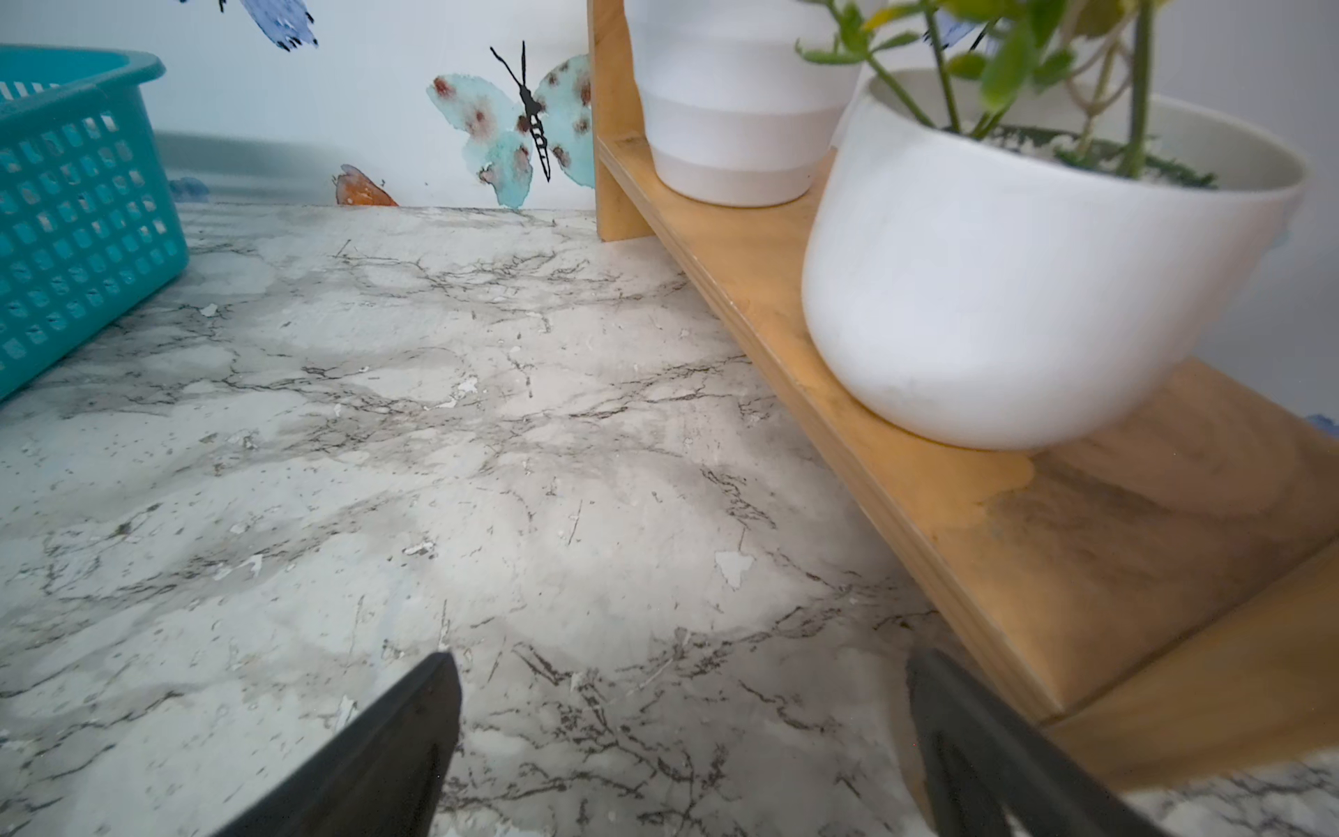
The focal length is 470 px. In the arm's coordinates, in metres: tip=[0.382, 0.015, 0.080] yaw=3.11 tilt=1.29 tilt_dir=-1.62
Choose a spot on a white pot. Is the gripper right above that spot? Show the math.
White pot: at (1015, 289)
Spot straight below the gripper: (661, 774)
Offset right in the image ≈ 0.071 m
Offset up in the image ≈ 0.058 m
Image right, in the arm's axes = (cos(yaw), sin(yaw)) = (cos(3.11), sin(3.11)) = (-1.000, 0.032)
Image up, in the arm's axes = (-sin(yaw), cos(yaw)) = (-0.032, -1.000)
Move = offset right × image right + offset up × image up = 0.071 × (-1.000, 0.032) + 0.058 × (-0.032, -1.000) = (-0.073, -0.056) m
New position = tip + move = (0.382, 0.015) + (-0.073, -0.056) = (0.309, -0.041) m
Length of the move = √((-0.073)² + (-0.056)²) = 0.092 m
Lined up (within 0.02 m)? 0.092 ≥ 0.02, so no
